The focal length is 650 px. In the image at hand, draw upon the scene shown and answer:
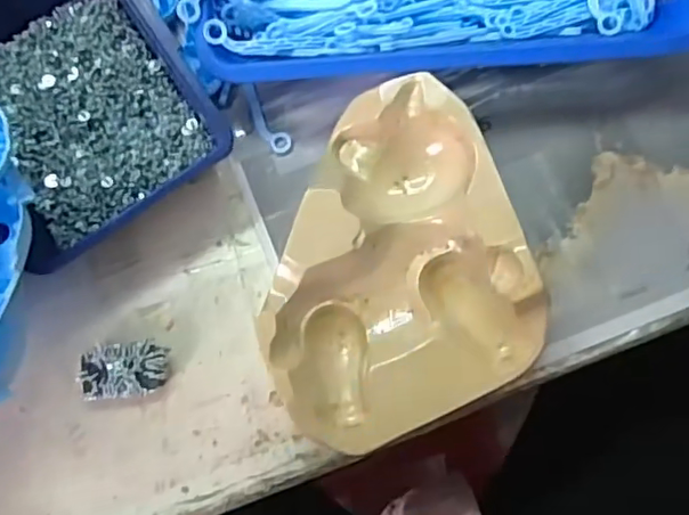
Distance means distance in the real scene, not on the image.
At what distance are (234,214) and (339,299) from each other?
0.310ft

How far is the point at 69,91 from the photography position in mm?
412

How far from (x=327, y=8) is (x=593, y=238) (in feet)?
0.710

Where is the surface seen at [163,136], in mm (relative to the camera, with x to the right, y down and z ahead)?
(-114, -76, 410)

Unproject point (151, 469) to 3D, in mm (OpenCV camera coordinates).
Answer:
(-121, 133, 408)

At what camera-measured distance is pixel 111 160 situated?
0.416 meters

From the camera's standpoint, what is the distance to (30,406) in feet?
1.418

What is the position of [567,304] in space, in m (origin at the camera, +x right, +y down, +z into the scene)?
(0.136, 0.029, 0.397)

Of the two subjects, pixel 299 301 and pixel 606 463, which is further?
pixel 606 463

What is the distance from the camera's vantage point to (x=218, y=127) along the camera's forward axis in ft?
1.281

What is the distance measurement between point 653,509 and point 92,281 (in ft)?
1.508

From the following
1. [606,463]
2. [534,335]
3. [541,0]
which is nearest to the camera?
[534,335]

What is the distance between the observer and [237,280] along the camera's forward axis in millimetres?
420

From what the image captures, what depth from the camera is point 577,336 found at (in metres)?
0.395

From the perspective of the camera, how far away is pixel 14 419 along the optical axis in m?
0.427

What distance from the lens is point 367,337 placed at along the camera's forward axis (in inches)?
15.10

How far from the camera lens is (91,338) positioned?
0.416 meters

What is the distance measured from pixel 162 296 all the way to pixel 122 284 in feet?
0.102

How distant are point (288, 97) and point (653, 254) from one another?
0.832ft

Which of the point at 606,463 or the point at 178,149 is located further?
the point at 606,463

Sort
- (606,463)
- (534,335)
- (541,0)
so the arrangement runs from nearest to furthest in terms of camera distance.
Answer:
(534,335) → (541,0) → (606,463)

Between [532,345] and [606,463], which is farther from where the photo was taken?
[606,463]

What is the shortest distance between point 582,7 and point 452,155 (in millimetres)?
121
